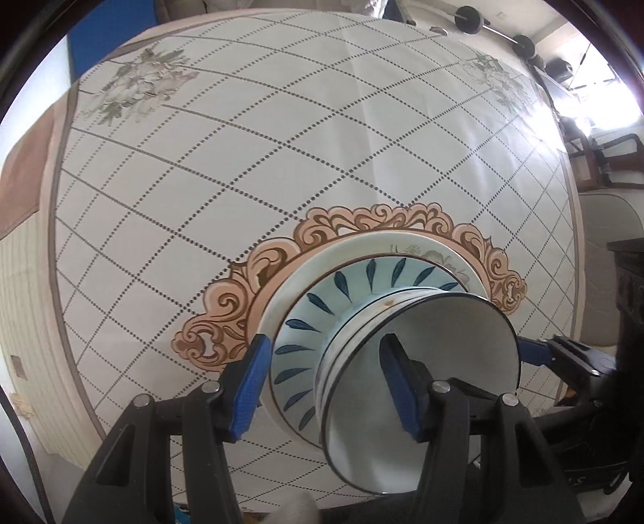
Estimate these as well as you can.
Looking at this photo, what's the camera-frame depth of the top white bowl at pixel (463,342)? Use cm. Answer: That's 11.2cm.
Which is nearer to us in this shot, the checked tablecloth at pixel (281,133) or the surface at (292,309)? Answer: The surface at (292,309), it seems.
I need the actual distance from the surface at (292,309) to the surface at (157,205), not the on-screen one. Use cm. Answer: Close to 16.5cm.
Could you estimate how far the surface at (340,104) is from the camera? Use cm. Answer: That's 20.4cm.
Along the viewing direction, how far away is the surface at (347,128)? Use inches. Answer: Looks like 8.2in.
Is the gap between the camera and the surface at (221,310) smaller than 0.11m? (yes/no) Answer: No
